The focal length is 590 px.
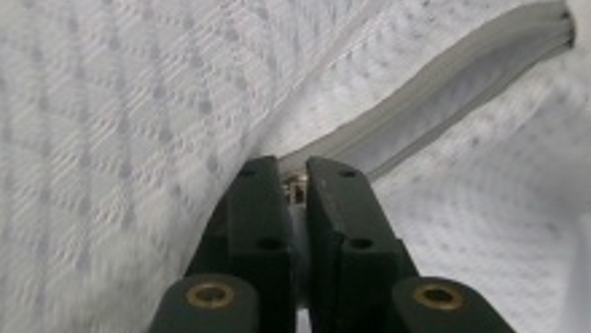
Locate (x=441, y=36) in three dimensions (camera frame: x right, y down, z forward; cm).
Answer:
(4.1, -3.7, 17.5)

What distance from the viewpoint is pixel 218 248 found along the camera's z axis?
9.3 cm

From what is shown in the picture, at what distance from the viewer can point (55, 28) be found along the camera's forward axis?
12.2 cm

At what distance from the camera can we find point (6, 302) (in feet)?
0.324

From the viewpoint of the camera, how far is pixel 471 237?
165mm

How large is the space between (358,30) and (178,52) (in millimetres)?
57

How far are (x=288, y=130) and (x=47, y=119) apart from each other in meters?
0.055

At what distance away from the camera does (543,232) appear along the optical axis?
0.598ft

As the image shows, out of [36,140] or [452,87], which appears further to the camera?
[452,87]

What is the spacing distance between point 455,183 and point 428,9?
55 mm

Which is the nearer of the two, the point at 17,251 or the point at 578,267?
the point at 17,251

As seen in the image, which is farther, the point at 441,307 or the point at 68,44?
the point at 68,44

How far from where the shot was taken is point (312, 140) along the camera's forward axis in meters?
0.143

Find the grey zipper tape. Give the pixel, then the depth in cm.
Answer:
(463, 73), 16.5 cm

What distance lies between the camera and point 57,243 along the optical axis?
4.22 inches

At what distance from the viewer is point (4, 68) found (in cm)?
11.4

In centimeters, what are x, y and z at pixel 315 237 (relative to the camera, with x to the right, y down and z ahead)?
(0.3, 1.2, 9.6)
